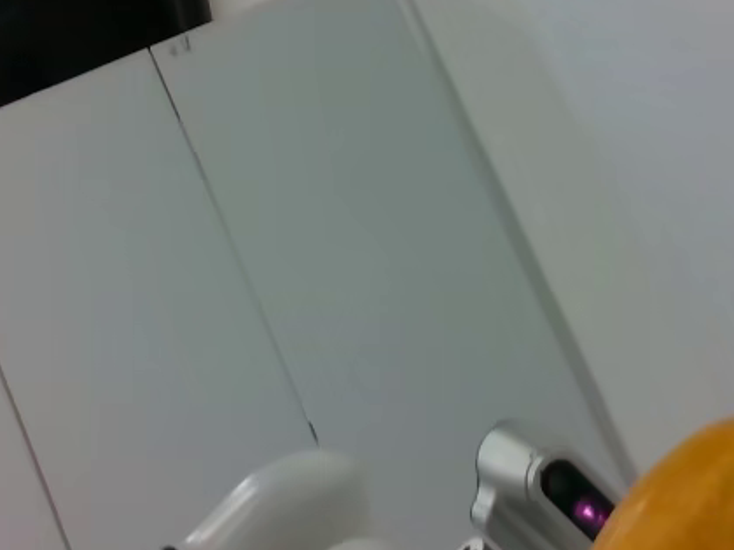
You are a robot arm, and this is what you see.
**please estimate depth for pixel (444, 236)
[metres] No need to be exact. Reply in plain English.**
The estimated depth of pixel (444, 236) from the camera is 1.4 meters.

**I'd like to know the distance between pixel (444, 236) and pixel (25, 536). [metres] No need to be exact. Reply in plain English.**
Pixel (25, 536) lies at a distance from pixel (444, 236) of about 0.7 meters.

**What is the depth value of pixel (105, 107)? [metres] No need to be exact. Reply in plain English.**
Pixel (105, 107) is at a depth of 1.5 meters.

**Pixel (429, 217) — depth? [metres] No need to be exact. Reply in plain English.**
Pixel (429, 217) is at a depth of 1.4 meters.

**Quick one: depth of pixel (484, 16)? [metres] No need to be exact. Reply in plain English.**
The scene depth at pixel (484, 16) is 1.1 meters.

